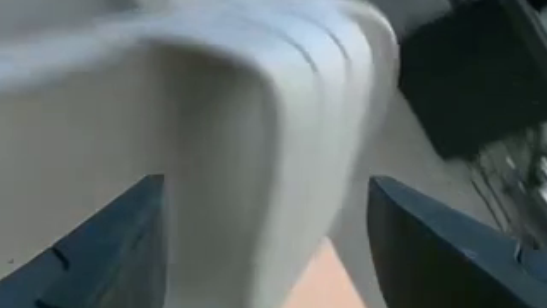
Of point (426, 148) and point (185, 0), the one with the larger depth is point (426, 148).
The front-to-back separation from point (364, 195) back to point (457, 100) is 33 cm.
In this image, the depth of point (390, 132) is roughly 240 cm.
The z-distance from the camera to point (537, 177) is 300 cm.
